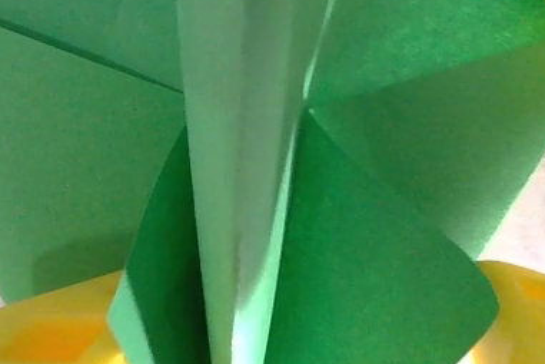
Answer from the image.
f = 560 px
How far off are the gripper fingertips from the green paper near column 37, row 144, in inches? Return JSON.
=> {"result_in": 2.1}
